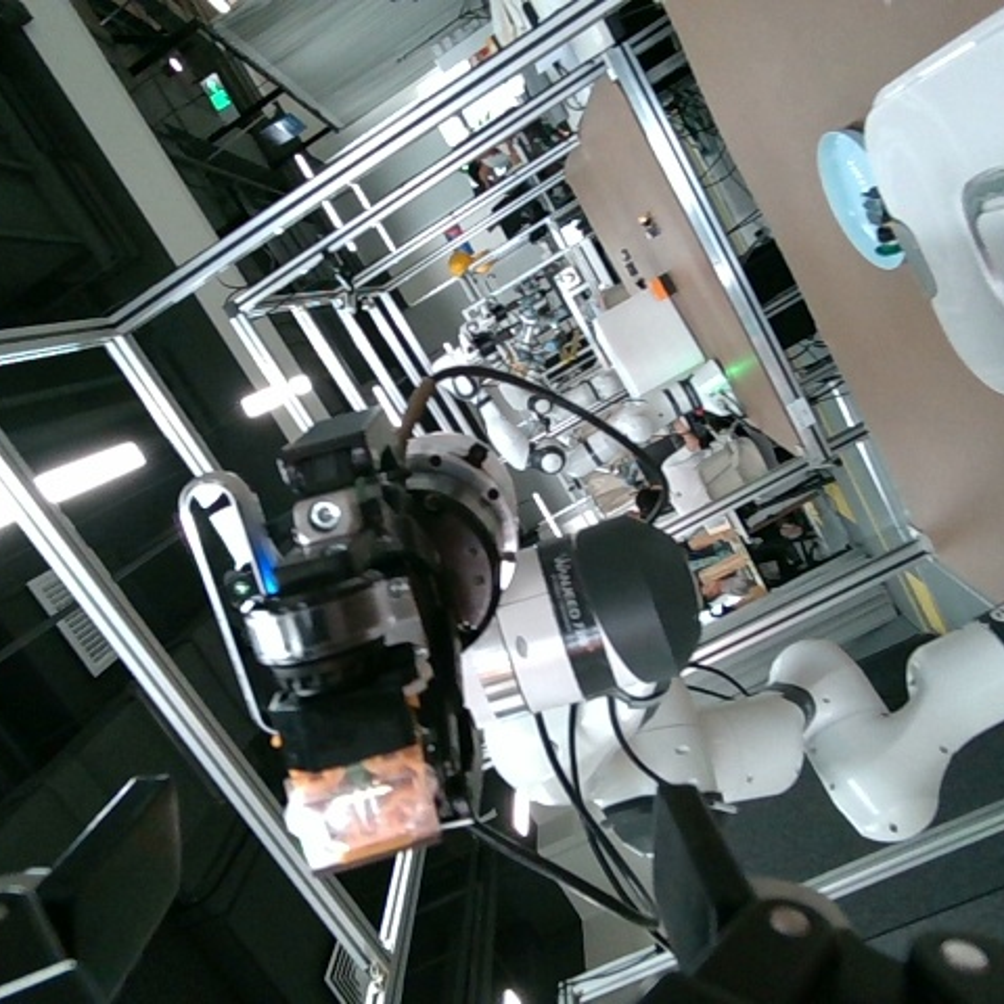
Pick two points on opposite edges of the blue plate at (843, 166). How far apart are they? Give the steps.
Physical span ≈ 17.4 cm
Opposite edges: (831, 131), (879, 265)
Span in pixels = √((879 − 831)² + (265 − 131)²) = 142 px
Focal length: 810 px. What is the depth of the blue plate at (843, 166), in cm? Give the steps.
Distance = focal length × physical span ÷ span in pixels = 810 × 17.4 ÷ 142 = 99.3 cm
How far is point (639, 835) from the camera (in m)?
0.73
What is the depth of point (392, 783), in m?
0.17
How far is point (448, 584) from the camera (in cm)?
28.2
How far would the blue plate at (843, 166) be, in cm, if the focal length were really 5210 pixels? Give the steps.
Distance = focal length × physical span ÷ span in pixels = 5210 × 17.4 ÷ 142 = 638.4 cm
